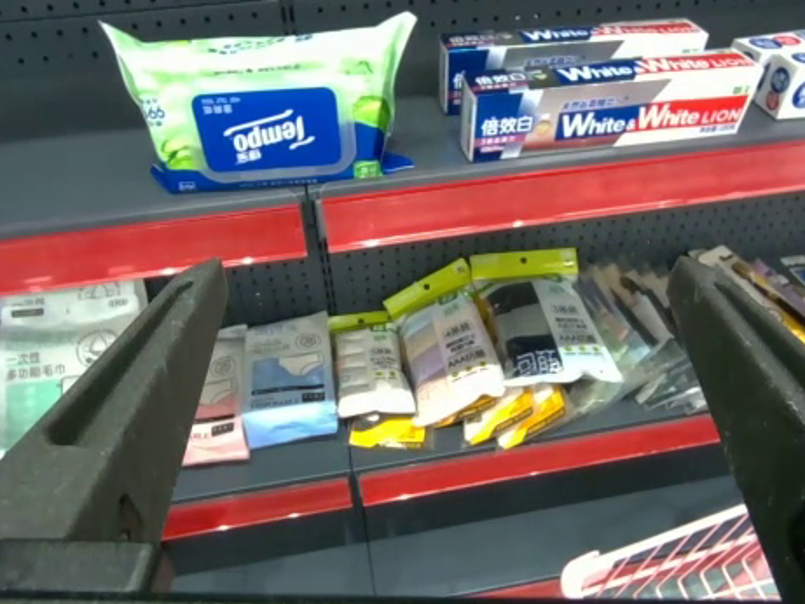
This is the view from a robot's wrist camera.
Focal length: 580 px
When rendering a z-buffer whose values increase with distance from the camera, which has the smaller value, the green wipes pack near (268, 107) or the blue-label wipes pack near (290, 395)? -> The green wipes pack
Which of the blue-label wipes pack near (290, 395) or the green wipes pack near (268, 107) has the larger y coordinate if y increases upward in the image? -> The green wipes pack
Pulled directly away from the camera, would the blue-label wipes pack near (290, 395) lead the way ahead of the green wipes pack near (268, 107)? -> Yes
